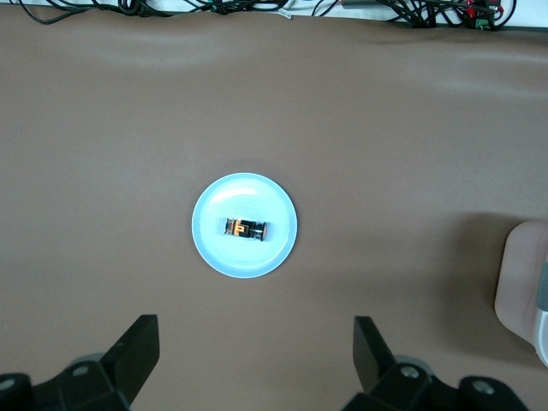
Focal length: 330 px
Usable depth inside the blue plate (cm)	1.1 centimeters
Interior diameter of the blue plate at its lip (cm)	17.2 centimeters
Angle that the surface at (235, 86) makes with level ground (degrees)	0°
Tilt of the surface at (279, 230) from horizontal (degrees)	6°
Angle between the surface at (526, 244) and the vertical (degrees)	8°
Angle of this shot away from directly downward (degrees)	3°
